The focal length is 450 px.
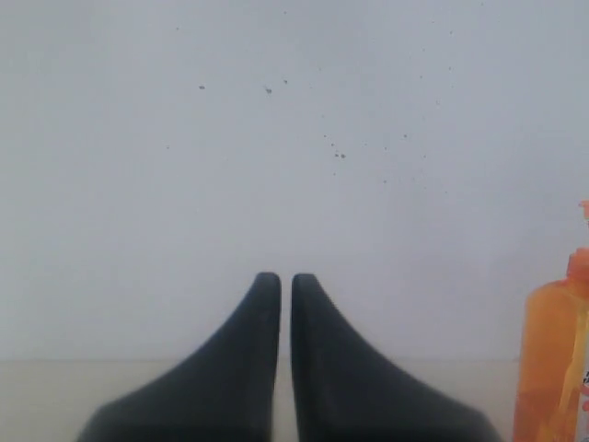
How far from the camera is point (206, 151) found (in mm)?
641

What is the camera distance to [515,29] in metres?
0.612

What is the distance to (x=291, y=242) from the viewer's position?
668 millimetres

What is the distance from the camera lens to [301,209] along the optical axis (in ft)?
2.163

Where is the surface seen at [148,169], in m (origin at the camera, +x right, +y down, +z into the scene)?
(-0.204, -0.044, 0.645)

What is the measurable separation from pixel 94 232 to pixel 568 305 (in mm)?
597

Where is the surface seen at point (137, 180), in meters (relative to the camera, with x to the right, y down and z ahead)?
(-0.221, -0.029, 0.648)

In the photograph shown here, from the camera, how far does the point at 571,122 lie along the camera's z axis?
25.06 inches

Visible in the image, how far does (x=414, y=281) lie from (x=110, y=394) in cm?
45.7

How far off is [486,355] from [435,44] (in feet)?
1.540

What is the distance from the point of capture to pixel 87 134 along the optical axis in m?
0.633

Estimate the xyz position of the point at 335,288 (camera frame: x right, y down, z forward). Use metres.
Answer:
(0.064, 0.133, 0.682)

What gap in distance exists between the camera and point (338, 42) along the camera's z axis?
609 millimetres

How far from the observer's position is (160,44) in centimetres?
60.4

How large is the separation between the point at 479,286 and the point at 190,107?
0.497 m

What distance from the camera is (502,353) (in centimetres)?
70.6

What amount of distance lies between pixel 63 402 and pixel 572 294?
0.620 meters

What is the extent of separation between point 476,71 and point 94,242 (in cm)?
59.0
